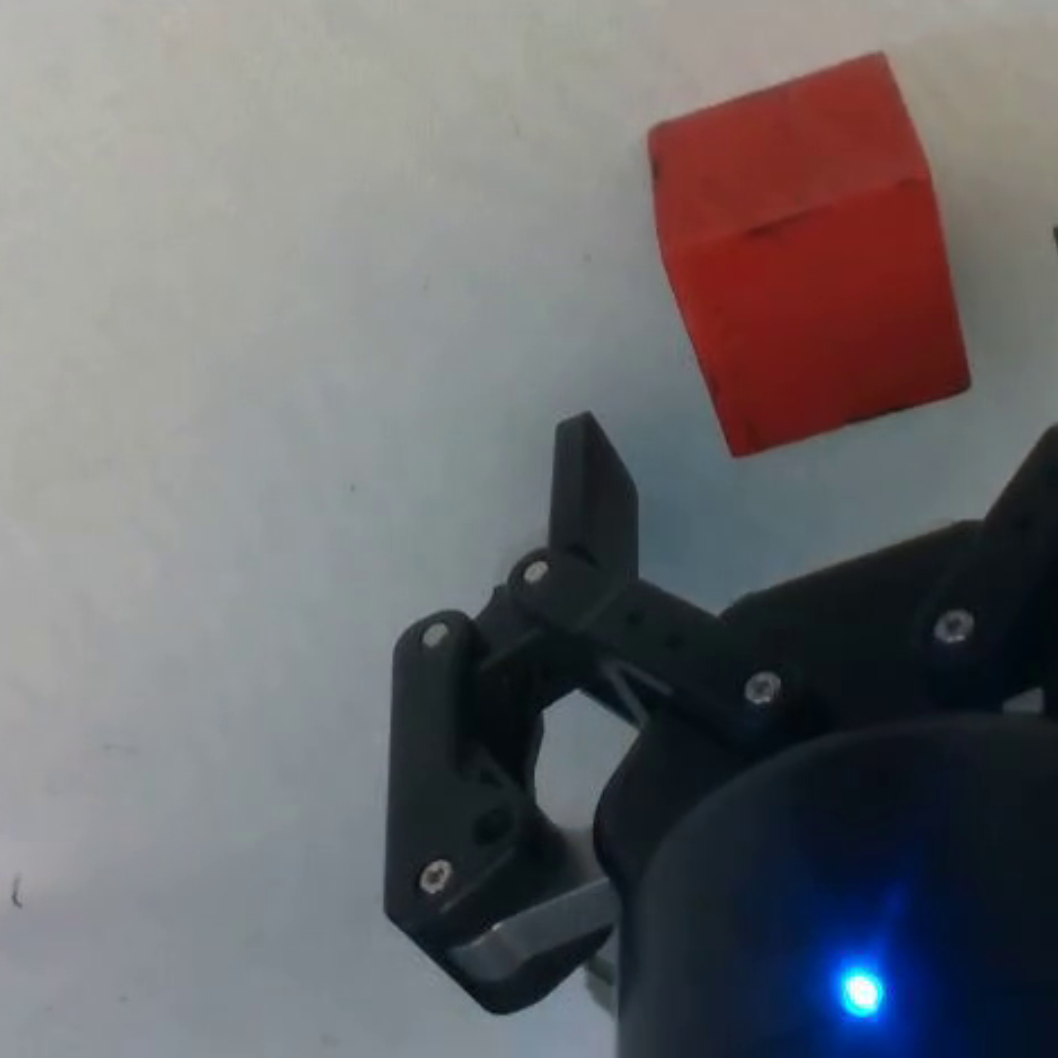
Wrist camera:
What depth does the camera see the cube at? roughly 0.240 meters
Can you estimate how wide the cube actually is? roughly 0.048 meters
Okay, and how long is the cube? roughly 0.068 meters
